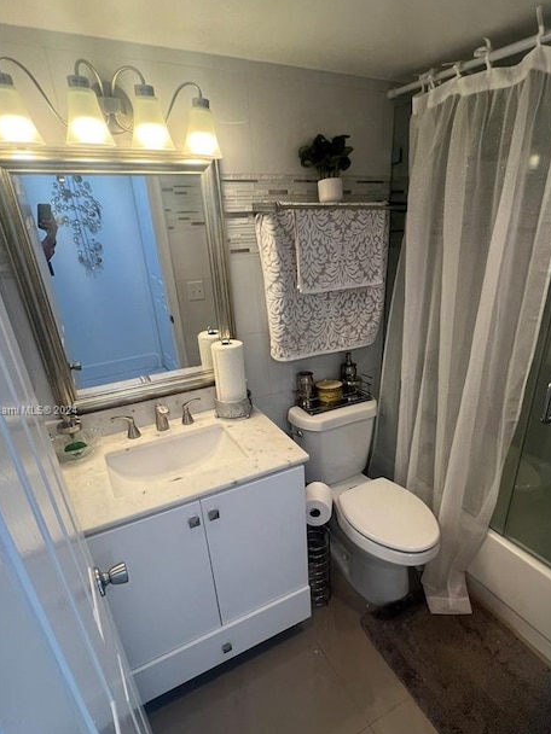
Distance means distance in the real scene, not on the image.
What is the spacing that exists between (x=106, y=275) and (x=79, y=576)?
102 centimetres

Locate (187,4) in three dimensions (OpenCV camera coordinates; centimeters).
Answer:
(-21, -90, 115)

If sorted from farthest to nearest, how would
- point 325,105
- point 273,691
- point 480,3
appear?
point 325,105, point 273,691, point 480,3

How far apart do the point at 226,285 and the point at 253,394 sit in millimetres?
465

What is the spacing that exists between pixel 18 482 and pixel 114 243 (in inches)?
45.1

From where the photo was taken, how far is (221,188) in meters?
1.56

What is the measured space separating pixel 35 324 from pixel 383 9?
1345 millimetres

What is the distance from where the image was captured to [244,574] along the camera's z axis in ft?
4.39

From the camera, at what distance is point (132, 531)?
3.69 ft

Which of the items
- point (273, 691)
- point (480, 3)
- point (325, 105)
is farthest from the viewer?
point (325, 105)

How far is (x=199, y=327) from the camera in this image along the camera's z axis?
162 centimetres

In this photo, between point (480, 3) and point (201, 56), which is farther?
point (201, 56)

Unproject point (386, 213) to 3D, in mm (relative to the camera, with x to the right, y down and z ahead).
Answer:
(458, -611, 1692)

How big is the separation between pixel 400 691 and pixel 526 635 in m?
0.58

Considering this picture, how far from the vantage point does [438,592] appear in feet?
5.28

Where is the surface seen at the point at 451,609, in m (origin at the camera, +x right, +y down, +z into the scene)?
(0.75, 1.04, 1.57)

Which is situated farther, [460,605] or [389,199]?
[389,199]

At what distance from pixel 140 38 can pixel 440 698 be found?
2328 mm

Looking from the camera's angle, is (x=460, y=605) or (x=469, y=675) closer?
(x=469, y=675)

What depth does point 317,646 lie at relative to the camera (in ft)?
4.93

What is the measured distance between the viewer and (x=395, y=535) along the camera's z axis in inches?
56.3

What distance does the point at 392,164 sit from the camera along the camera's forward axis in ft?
6.19

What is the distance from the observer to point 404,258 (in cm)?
169
